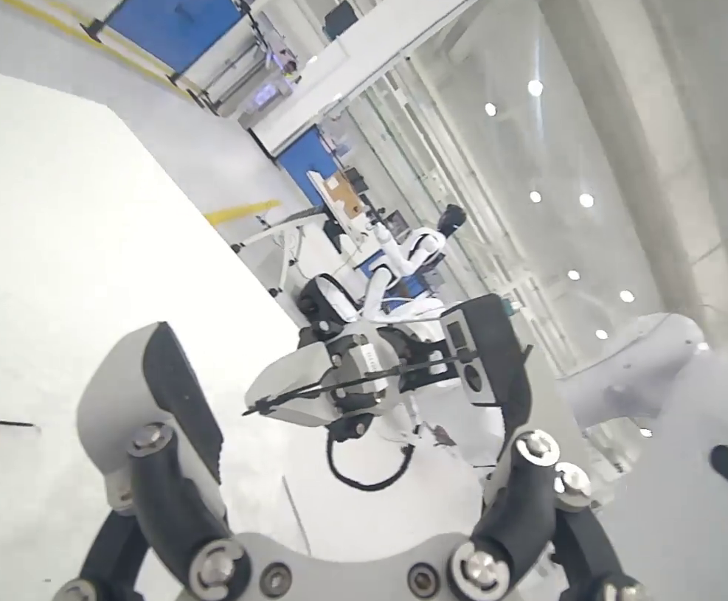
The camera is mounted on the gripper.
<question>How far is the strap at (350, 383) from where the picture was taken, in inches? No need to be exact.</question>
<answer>9in.</answer>
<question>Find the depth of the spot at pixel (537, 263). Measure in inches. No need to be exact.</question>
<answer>Its depth is about 224in.</answer>
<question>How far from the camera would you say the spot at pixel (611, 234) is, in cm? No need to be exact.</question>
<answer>489cm or so.</answer>
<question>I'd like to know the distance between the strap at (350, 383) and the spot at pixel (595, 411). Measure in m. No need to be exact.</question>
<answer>They're about 0.40m apart.</answer>
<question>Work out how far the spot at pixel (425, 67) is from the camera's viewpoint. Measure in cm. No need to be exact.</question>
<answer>Approximately 508cm.</answer>
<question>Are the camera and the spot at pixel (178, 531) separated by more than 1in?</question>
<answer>yep</answer>
